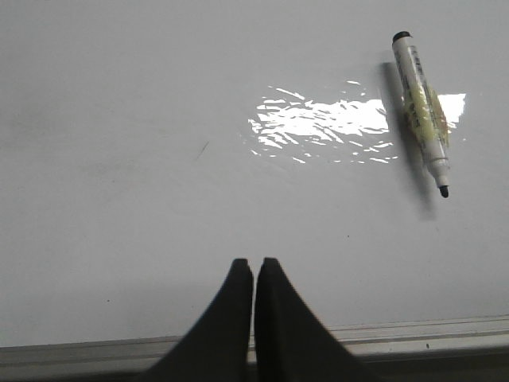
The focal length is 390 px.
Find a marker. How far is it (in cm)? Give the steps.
Location: (423, 109)
Edges: (398, 33), (448, 185)
Size in pixels = √((448 - 398)² + (185 - 33)²) = 160 px
True size ≈ 12.0 cm
Depth = focal length · true size / size in pixels = 390 · 12.0 / 160 = 29.2 cm
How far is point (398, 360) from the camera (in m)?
0.236
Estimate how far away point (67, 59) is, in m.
0.313
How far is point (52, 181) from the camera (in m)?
0.276
